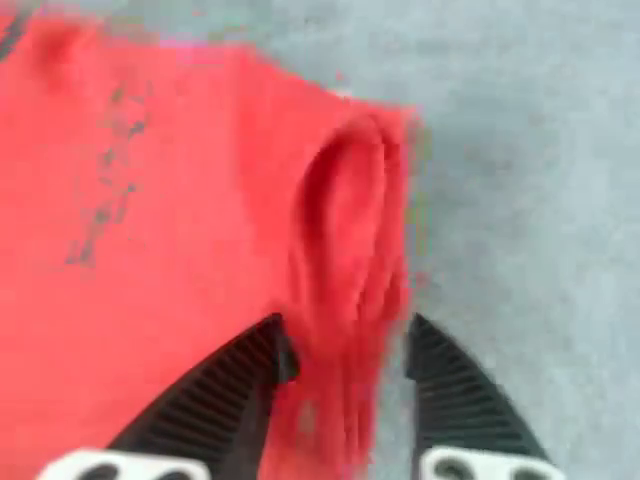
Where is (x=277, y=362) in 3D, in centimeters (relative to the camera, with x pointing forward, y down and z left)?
(11.8, 3.2, 1.4)

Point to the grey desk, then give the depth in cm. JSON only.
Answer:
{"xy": [519, 160], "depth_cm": 18.5}

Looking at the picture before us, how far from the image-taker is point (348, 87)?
152mm

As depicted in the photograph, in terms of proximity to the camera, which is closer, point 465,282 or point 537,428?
point 465,282

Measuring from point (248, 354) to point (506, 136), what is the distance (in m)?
0.133

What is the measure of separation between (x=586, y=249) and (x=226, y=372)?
0.612 feet

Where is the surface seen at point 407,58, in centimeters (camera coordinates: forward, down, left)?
(15.5, -6.2, -2.7)

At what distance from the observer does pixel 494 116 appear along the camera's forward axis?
0.174 m

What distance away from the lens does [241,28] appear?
0.444 ft

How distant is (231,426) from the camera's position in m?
0.090

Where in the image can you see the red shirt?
(171, 219)

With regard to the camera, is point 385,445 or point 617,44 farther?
point 385,445

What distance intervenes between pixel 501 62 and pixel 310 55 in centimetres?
7.3

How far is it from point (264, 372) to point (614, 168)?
184 millimetres

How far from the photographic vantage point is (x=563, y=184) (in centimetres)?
19.7

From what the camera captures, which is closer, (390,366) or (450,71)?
(450,71)

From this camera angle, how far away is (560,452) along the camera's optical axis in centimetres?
26.2

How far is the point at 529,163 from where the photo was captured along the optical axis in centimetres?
18.7

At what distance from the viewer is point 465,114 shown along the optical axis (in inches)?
6.68
